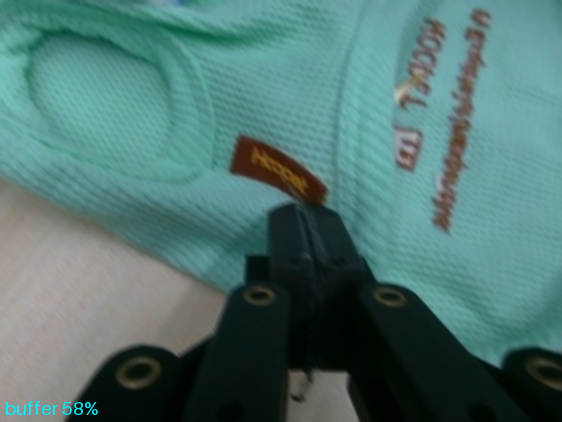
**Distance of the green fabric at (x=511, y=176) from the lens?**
Looks like 128 mm.

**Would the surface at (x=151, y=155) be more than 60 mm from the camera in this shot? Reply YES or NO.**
YES

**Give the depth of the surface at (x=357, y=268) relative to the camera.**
Roughly 76 mm from the viewpoint.

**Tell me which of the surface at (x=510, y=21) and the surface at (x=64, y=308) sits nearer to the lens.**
Looks like the surface at (x=64, y=308).

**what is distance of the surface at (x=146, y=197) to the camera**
88 mm, roughly.

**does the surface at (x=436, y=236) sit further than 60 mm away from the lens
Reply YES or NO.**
YES

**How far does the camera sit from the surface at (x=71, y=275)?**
It's about 108 mm away.

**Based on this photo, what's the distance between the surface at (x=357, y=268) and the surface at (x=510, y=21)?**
I get 130 mm.

